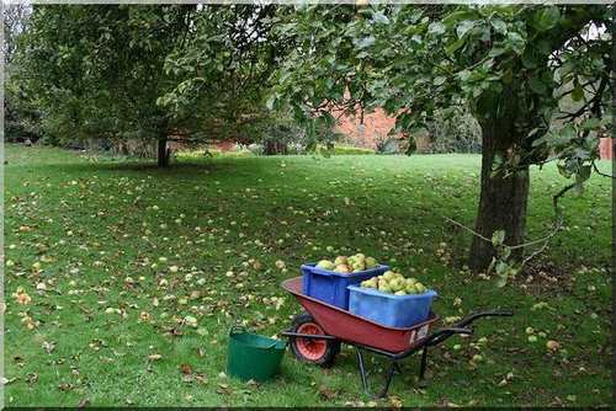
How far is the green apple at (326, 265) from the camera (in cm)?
478.5
